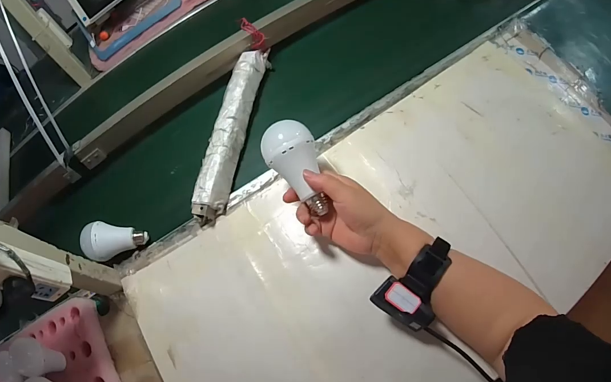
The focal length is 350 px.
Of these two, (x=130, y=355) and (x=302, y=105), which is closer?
(x=130, y=355)

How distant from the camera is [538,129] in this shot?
441 mm

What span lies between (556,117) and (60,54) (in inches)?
40.18

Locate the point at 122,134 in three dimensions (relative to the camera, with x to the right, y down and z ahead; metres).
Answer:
(-0.334, -0.096, 0.572)

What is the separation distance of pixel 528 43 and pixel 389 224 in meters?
0.448

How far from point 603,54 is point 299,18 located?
0.612 metres

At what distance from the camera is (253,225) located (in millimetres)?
491

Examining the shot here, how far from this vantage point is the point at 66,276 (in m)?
0.338

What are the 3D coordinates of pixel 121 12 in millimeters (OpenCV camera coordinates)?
(-510, -473, 771)

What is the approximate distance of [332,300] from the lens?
0.421 meters

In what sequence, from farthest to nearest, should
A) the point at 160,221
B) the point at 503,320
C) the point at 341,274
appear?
the point at 160,221 → the point at 341,274 → the point at 503,320

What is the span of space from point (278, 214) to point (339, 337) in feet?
0.618

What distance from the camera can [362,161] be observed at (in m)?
0.489

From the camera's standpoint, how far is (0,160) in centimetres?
68.1

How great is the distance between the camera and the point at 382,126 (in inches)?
19.75

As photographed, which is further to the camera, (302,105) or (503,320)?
(302,105)

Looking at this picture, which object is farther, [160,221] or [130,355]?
[160,221]

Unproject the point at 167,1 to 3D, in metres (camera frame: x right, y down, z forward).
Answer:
(-0.350, -0.465, 0.736)

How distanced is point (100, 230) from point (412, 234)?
1.493ft

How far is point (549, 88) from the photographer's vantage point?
1.508ft

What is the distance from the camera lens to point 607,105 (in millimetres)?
421

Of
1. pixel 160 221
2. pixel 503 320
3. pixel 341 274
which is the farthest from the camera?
pixel 160 221

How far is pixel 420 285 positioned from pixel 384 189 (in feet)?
0.502
